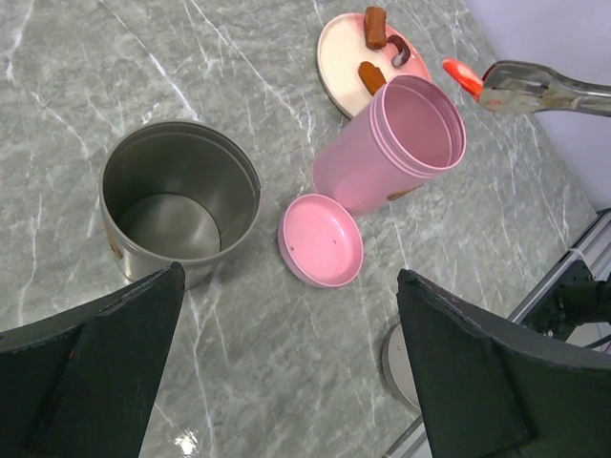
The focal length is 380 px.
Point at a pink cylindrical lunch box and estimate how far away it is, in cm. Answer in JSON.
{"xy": [359, 166], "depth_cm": 39.7}
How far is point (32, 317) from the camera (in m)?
0.324
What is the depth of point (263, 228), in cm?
43.4
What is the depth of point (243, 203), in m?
0.307
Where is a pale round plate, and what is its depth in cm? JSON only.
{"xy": [342, 50], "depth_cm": 55.5}
